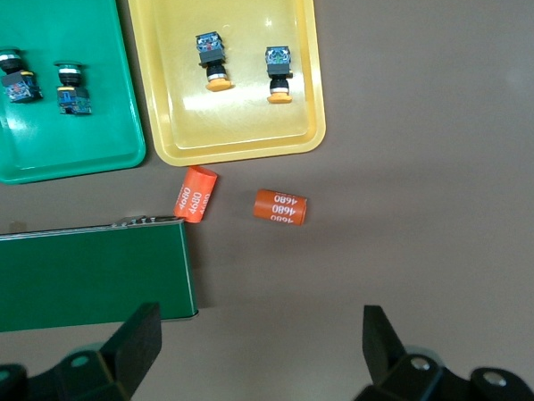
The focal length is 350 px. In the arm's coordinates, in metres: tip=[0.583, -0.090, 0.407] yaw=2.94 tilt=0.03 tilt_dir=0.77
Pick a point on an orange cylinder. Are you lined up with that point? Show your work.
Orange cylinder: at (277, 206)
Going straight down, the gripper lands at: (282, 190)
Gap right in the picture ≈ -0.008 m
Gap up in the picture ≈ -0.021 m
Picture right, in the arm's axes = (cos(yaw), sin(yaw)) = (cos(2.94), sin(2.94)) = (-0.980, 0.200)
Picture up, in the arm's axes = (-sin(yaw), cos(yaw)) = (-0.200, -0.980)
Move = gap right × picture right + gap up × picture up = -0.008 × (-0.980, 0.200) + (-0.021) × (-0.200, -0.980) = (0.012, 0.019) m
Goal = tip + move = (0.583, -0.090) + (0.012, 0.019) = (0.595, -0.071) m
Distance to move = √(0.012² + 0.019²) = 0.022 m
Lined up (within 0.02 m)? 0.022 ≥ 0.02, so no
